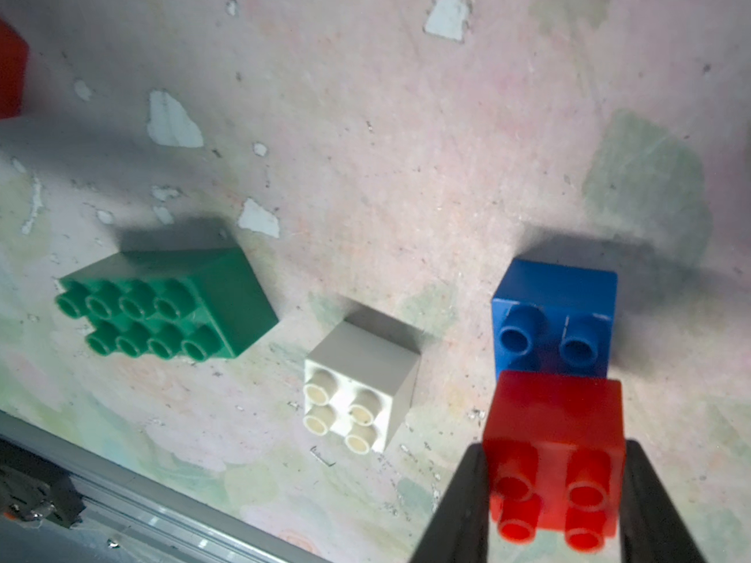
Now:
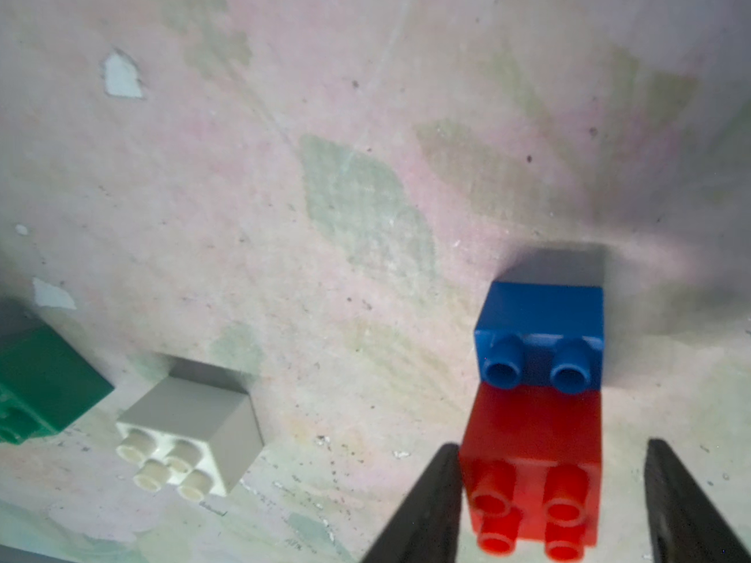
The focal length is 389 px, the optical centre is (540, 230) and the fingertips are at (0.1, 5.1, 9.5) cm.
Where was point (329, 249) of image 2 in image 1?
[586, 228]
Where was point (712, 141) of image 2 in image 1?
out of view
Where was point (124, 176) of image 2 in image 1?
[398, 116]
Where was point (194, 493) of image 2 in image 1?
[362, 444]
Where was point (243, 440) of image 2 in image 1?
[405, 400]
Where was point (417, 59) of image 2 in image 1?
out of view
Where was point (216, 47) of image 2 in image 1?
[570, 3]
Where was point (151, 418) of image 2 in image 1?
[337, 362]
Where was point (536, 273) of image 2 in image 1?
out of view
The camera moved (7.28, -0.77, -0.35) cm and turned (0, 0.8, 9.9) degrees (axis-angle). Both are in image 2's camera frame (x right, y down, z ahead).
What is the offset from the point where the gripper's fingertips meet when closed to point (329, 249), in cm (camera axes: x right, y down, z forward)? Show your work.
In image 1: (586, 228)
Lens distortion: small
Corrected for the turn = (586, 228) rotated by (0, -0.8, -9.9) degrees = (580, 221)
Shift in x = 580 - 329 = 251 px
Pixels from centre = 580 - 540 = 40 px
Depth = (focal length * move right - pixels from centre * move ahead) / shift = (389 * 7.28 - 40 * (-0.35)) / 251 = (2831.92 - (-14)) / 251 = 2845.92 / 251 = 11.3 cm
Right of the camera = (x - centre x) * depth / focal length = (329 - 540) * 11.3 / 389 = -6.1 cm
Down from the camera = (y - centre y) * depth / focal length = (249 - 230) * 11.3 / 389 = 0.6 cm
Offset = (right, down, depth) - fingertips = (-6.1, 0.6, 11.3) - (0.1, 5.1, 9.5) = (-6.2, -4.5, 1.8) cm
Is that point where the fingertips would close? no
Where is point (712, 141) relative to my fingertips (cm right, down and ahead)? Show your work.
In image 1: out of view, so can't triangulate
Depth by eye ≈ 8.7 cm
Right of the camera = (x - centre x) * depth / focal length = (712 - 540) * 8.7 / 389 = 3.8 cm
Down from the camera = (y - centre y) * depth / focal length = (141 - 230) * 8.7 / 389 = -2.0 cm
Offset = (right, down, depth) - fingertips = (3.8, -2.0, 8.7) - (0.1, 5.1, 9.5) = (3.7, -7.1, -0.8) cm
Is that point where the fingertips would close? no
